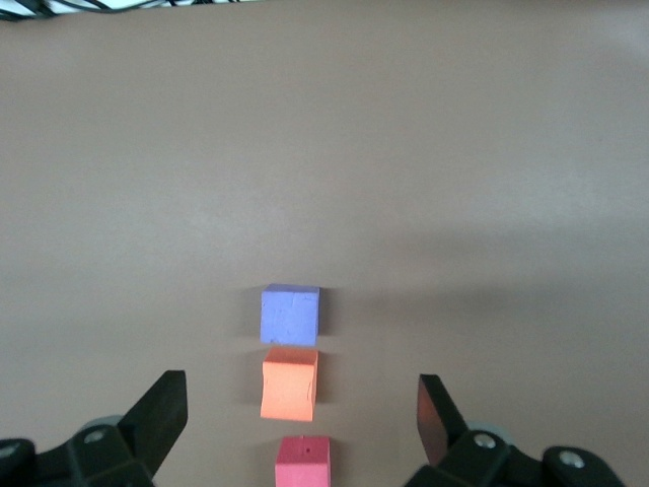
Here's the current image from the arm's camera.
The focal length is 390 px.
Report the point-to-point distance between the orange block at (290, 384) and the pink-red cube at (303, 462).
distance from the orange block at (290, 384) to the pink-red cube at (303, 462) is roughly 9.7 cm

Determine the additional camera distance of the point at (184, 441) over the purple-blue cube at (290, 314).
The point at (184, 441) is more remote from the camera than the purple-blue cube at (290, 314) by 6.8 cm.

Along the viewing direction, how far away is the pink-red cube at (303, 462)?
The pink-red cube at (303, 462) lies at roughly 44.8 cm from the camera.

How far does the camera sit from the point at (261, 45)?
The point at (261, 45) has a depth from the camera of 47.7 cm.

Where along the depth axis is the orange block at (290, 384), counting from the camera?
From the viewpoint of this photo, the orange block at (290, 384) is 43.5 cm away.

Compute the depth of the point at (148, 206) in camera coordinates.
The estimated depth of the point at (148, 206) from the camera is 49.0 cm.

